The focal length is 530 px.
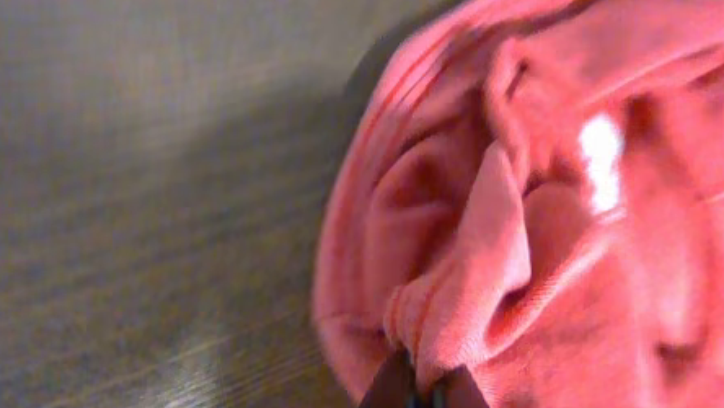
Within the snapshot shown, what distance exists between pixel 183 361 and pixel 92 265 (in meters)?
0.029

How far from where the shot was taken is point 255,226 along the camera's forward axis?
0.441ft

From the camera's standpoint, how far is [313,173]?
5.56 inches

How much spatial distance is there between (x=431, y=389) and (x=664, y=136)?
0.400 ft

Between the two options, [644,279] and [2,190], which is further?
[644,279]

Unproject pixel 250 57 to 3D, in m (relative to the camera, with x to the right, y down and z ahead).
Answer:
(-0.029, -0.038, 0.140)

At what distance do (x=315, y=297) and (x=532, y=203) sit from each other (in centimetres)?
6.3

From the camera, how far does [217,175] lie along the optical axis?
0.438 ft

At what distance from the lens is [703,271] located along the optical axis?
14.9 centimetres

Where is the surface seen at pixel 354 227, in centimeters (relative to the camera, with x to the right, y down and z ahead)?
(-0.1, 0.6, 13.6)

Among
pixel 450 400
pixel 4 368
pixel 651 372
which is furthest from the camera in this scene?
pixel 651 372

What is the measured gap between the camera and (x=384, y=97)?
142 millimetres

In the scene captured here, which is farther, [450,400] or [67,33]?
[67,33]

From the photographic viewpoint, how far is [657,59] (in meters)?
0.148

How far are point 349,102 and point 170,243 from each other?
0.059 m

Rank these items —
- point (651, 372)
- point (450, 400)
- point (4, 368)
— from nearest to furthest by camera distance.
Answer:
point (450, 400), point (4, 368), point (651, 372)

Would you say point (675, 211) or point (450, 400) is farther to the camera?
point (675, 211)

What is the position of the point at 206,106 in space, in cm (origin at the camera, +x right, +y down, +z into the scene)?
(-3.8, -2.4, 13.5)

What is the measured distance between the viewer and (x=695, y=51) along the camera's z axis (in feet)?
0.504

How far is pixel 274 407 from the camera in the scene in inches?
5.11

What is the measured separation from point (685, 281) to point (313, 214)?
0.110 meters

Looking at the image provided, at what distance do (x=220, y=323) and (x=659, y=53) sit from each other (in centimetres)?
14.4

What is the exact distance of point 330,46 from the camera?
0.486ft
